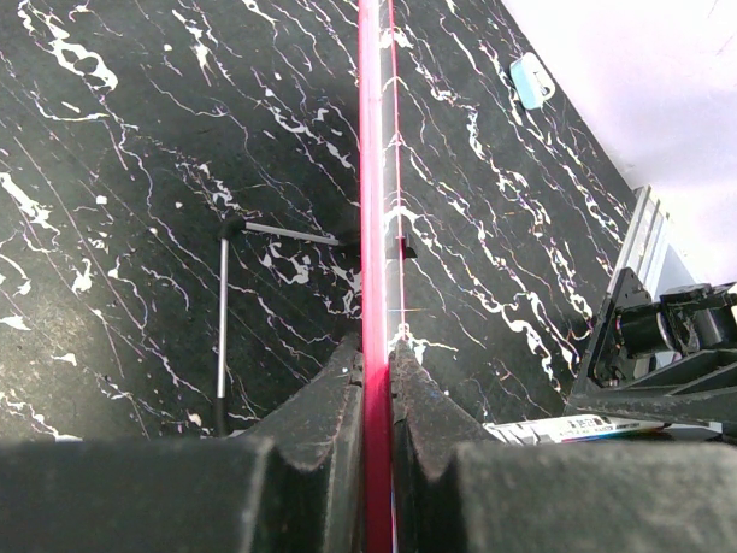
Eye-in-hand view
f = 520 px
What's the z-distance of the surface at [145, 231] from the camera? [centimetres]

34.8 centimetres

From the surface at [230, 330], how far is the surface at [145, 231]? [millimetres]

86 millimetres

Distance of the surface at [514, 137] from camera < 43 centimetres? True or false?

false

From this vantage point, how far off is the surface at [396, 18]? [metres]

0.561 metres

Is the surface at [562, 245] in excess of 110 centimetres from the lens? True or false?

false

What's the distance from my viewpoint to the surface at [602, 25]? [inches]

26.7 inches

